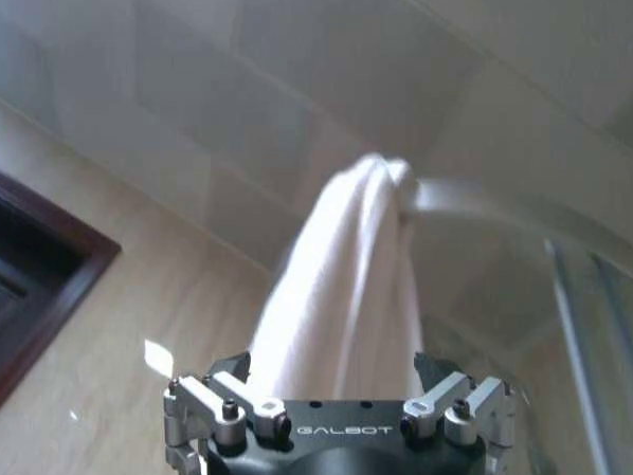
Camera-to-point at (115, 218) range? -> Around 139.0 centimetres
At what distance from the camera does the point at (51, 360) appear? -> Around 107.9 centimetres
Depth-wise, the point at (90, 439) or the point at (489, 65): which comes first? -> The point at (489, 65)
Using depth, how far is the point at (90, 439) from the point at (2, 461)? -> Around 20.1 centimetres
